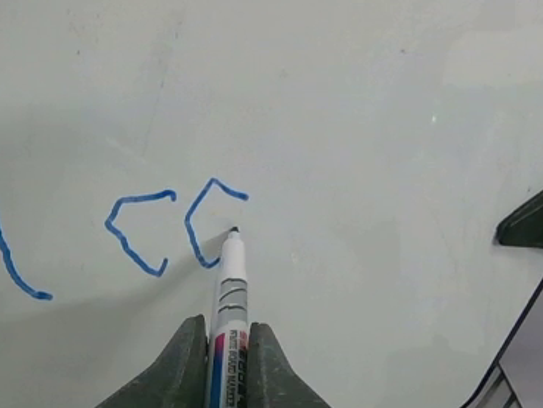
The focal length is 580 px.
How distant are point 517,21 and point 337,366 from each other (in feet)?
0.565

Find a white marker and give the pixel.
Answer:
(227,349)

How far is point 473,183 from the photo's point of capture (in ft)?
0.853

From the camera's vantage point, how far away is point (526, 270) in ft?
1.061

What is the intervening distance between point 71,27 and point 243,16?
0.159 ft

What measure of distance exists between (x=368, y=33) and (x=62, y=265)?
0.125m

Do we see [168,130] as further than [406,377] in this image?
No

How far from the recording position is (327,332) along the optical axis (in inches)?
10.57

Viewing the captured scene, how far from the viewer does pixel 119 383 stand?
22.0cm

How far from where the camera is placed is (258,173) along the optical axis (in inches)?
7.97

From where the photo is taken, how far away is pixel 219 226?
8.10 inches

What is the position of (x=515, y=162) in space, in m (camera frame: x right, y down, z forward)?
(0.111, -0.018, 0.267)

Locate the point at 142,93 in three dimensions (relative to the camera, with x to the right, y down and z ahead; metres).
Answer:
(-0.037, -0.031, 0.168)

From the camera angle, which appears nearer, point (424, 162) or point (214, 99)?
point (214, 99)

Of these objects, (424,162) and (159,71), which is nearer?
(159,71)

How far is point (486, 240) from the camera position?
0.289 metres

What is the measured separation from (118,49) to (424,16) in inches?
4.09

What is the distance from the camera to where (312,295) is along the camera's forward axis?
250 mm
